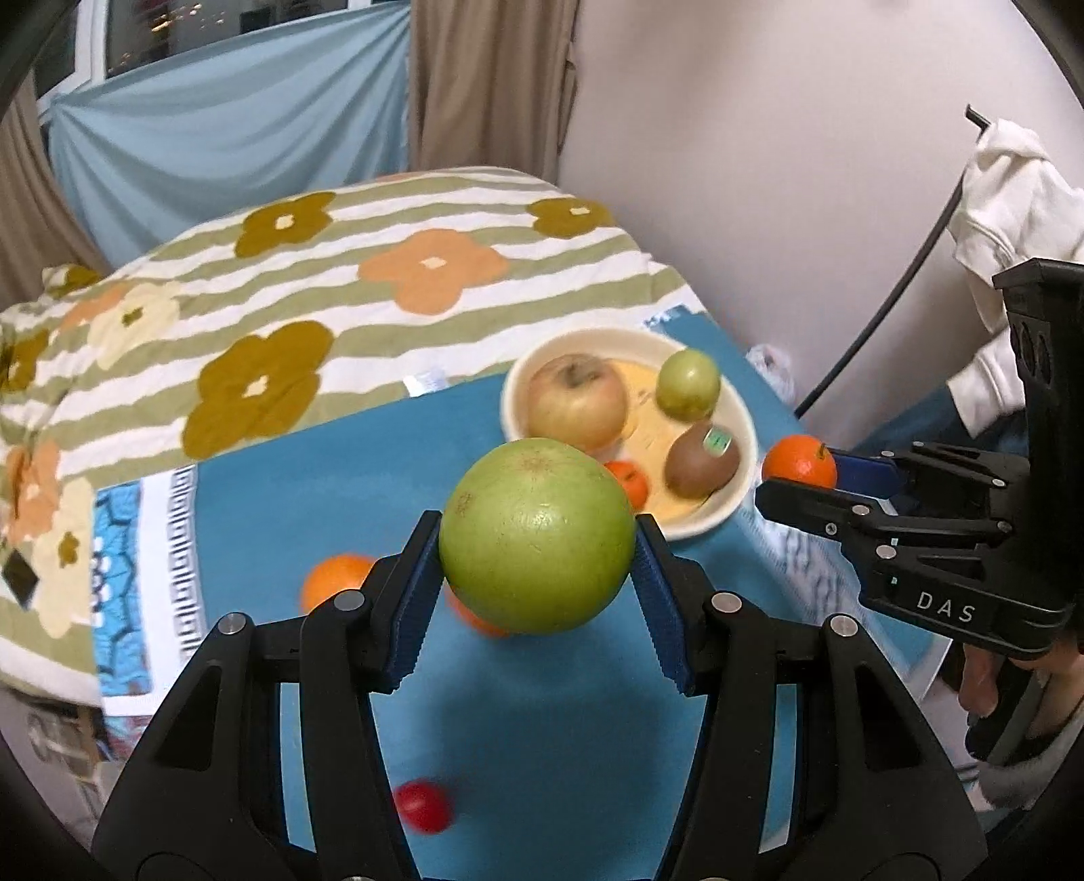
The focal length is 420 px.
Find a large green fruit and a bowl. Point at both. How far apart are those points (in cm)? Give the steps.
Large green fruit: pixel (536, 527), depth ~ 9.0 cm
Bowl: pixel (641, 347), depth ~ 36.9 cm
Gap across the image ~ 12.8 cm
Depth gap = 36.9 - 9.0 = 27.9 cm
Distance = sqrt(gap across the image**2 + depth gap**2) = sqrt(12.8**2 + 27.9**2) = 30.7 cm
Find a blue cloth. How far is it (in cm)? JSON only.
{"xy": [261, 117], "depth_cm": 84.0}
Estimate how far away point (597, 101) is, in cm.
102.1
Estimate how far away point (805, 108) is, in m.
0.541
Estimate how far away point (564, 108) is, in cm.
112.2
